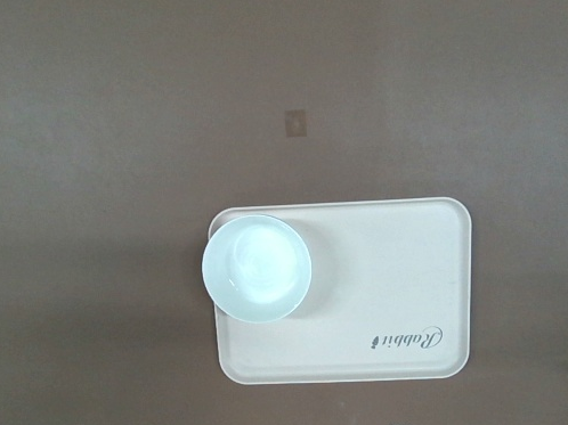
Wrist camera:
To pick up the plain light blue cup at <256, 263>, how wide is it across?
120 millimeters

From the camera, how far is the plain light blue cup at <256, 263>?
518 millimeters

